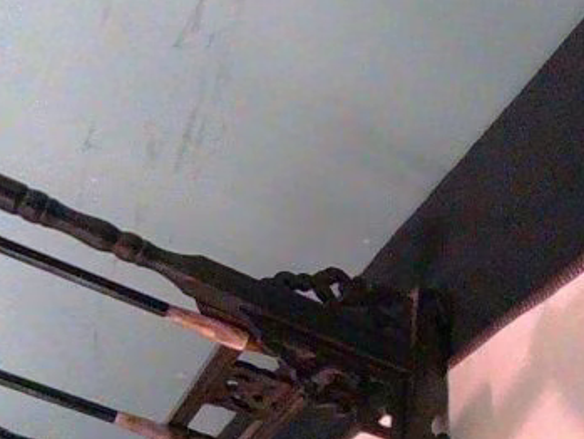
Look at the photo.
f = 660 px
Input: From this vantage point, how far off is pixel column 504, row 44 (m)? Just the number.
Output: 0.365
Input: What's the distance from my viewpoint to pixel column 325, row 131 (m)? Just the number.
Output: 0.430
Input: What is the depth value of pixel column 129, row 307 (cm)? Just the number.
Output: 61.1
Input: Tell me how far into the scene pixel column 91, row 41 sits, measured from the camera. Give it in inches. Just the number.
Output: 16.3
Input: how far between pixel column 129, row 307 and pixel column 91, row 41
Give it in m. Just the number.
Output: 0.274
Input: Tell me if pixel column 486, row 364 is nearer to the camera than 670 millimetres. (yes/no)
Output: Yes
